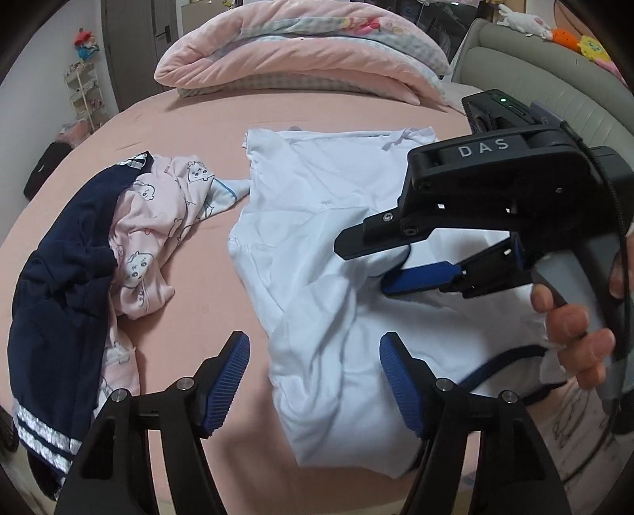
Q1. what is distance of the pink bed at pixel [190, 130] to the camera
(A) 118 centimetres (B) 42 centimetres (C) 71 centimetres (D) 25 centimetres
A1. B

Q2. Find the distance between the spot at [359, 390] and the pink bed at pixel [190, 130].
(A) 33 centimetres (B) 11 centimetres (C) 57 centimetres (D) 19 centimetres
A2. C

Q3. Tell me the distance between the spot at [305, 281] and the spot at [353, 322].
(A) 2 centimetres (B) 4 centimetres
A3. B

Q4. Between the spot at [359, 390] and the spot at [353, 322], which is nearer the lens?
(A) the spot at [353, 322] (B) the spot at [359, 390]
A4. B

